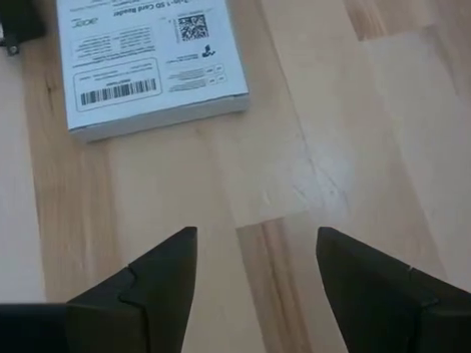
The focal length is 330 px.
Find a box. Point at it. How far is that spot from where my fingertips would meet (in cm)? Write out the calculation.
Where the fingertips would meet: at (259, 239), depth: about 10.9 cm
Box: at (153, 73), depth: about 15.3 cm
Forward = object depth - fingertip depth = 15.3 - 10.9 = 4.4 cm
Right of the fingertips: about -4.5 cm
Down from the fingertips: about -7.0 cm
Straight-line distance = sqrt(forward^2 + right^2 + down^2) = sqrt(4.4^2 + (-4.5)^2 + (-7.0)^2) = 9.4 cm
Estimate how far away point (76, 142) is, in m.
0.163
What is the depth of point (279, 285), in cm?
14.7
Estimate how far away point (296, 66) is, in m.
0.170
